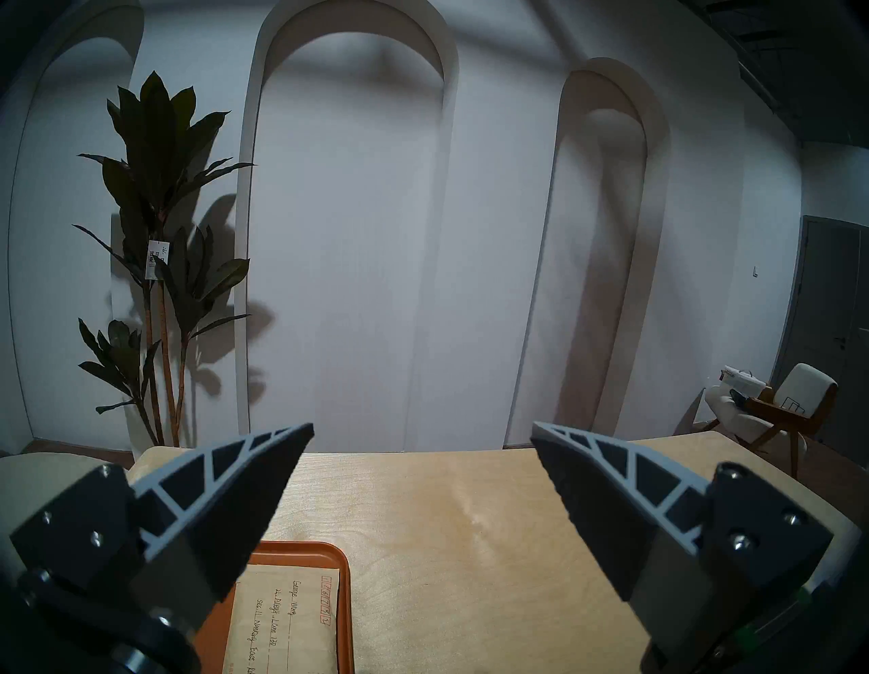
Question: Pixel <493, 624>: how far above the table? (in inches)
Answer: Around 0.0 inches

